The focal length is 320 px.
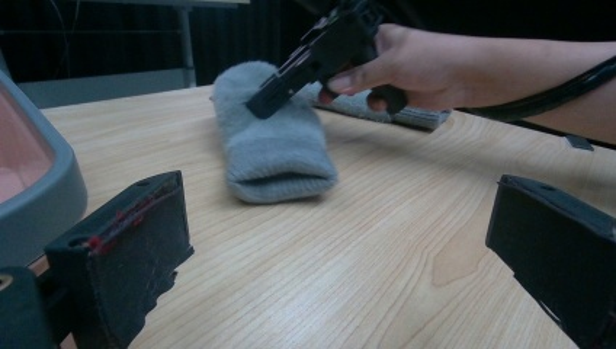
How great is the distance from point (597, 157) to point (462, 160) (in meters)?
0.170

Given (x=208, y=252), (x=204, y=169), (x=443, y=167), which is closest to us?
(x=208, y=252)

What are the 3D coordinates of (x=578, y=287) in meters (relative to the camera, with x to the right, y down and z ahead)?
(0.057, 0.024, 0.066)

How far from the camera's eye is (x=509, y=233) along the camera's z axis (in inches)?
3.33

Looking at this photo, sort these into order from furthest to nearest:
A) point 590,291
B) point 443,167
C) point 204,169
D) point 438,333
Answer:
point 443,167 > point 204,169 > point 438,333 > point 590,291

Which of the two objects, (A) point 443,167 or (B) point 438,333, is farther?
(A) point 443,167

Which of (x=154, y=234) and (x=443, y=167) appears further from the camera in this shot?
(x=443, y=167)

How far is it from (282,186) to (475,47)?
0.189 m

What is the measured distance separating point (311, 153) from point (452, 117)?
1.062 ft

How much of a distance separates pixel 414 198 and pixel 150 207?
0.740 ft

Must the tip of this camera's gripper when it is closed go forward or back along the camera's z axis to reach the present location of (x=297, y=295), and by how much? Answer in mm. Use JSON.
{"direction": "forward", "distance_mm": 52}

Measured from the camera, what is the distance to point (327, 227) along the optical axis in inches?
8.61

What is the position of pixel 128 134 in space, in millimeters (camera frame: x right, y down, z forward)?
(-196, -44, 342)

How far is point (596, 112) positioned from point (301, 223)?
23.8 centimetres

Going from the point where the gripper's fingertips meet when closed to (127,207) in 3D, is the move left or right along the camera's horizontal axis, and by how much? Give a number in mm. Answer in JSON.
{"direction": "left", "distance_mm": 47}

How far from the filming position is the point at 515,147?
1.225 ft

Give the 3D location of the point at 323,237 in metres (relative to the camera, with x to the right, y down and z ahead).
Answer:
(0.010, 0.042, 0.209)

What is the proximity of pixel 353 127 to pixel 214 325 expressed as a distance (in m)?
0.303

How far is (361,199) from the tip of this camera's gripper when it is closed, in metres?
0.144

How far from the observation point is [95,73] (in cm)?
106.7

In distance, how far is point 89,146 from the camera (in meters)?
0.312

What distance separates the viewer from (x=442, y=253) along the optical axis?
20.1cm

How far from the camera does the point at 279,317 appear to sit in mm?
153

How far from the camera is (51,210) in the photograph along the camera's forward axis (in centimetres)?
8.5

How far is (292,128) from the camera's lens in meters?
0.278

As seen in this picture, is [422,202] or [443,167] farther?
[443,167]

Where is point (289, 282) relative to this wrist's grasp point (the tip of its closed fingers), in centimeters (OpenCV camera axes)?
(-2.0, 5.2, 6.0)
